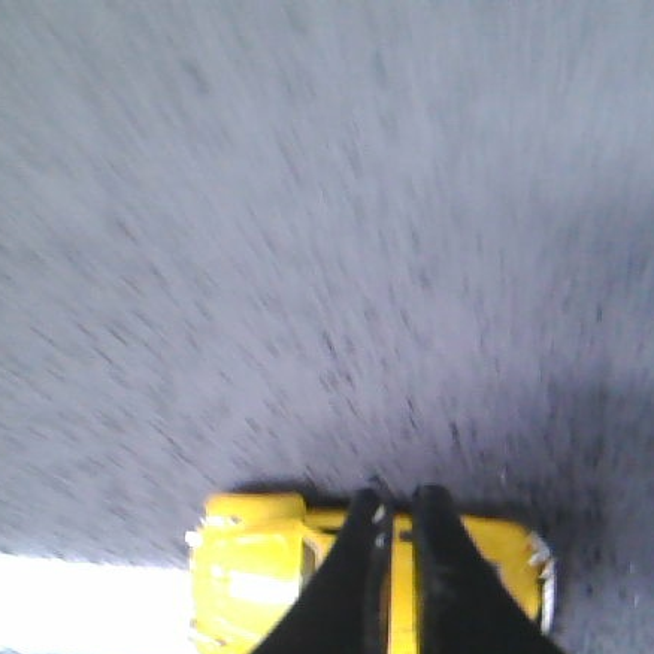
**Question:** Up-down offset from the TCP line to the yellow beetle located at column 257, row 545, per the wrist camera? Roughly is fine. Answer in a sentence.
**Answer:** Aligning the fingers with the yellow beetle located at column 257, row 545, as seen in the wrist camera, takes a vertical move of 6 cm down.

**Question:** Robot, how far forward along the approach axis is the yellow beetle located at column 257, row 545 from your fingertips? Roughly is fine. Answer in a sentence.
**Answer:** Moving straight along its axis, the tool tip reaches the level of the yellow beetle located at column 257, row 545 after 8 cm.

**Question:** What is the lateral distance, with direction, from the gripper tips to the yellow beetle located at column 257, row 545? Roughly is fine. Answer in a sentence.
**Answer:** The left/right displacement of the yellow beetle located at column 257, row 545 relative to the tool tip is 4 cm to the left.

